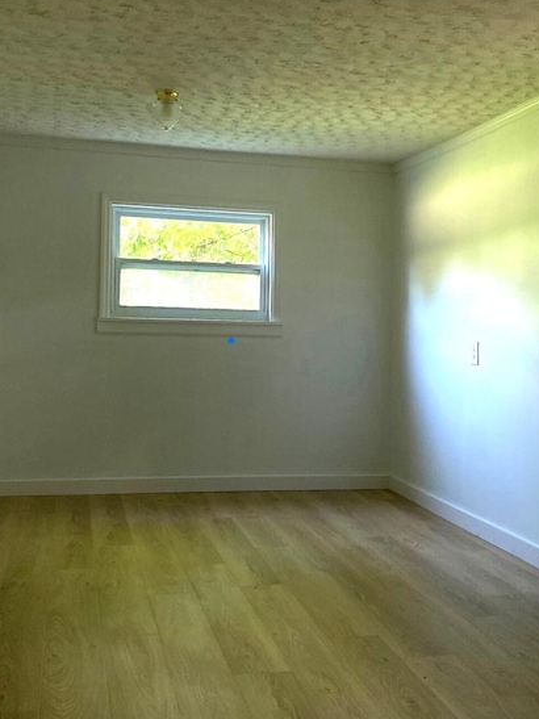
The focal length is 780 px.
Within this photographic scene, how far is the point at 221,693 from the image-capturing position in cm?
253

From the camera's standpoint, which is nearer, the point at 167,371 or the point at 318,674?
the point at 318,674

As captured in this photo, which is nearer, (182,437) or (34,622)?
(34,622)

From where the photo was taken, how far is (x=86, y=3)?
9.20 feet

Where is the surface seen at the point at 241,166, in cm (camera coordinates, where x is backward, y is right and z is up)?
(-537, -20, 135)

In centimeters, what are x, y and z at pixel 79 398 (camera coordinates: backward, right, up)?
(-515, -126, -26)

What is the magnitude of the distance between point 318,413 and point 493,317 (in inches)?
65.5

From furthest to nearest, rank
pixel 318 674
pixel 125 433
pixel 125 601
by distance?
pixel 125 433
pixel 125 601
pixel 318 674

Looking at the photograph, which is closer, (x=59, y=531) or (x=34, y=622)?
(x=34, y=622)

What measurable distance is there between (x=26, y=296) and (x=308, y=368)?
1981mm

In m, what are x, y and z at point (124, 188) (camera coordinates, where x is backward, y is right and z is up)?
(-5.18, -0.98, 1.15)

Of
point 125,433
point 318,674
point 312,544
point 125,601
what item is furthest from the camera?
point 125,433

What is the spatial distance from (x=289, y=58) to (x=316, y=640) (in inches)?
95.0

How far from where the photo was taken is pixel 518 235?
13.3ft

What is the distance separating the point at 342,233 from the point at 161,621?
3.27 meters

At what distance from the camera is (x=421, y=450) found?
522 cm

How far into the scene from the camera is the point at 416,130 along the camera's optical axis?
4592 millimetres

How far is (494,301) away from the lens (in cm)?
430

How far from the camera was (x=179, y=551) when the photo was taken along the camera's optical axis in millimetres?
4030

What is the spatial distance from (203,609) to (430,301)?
8.76 feet

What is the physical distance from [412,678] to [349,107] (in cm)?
282

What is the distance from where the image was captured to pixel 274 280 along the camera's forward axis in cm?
546

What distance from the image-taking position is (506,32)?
9.86ft
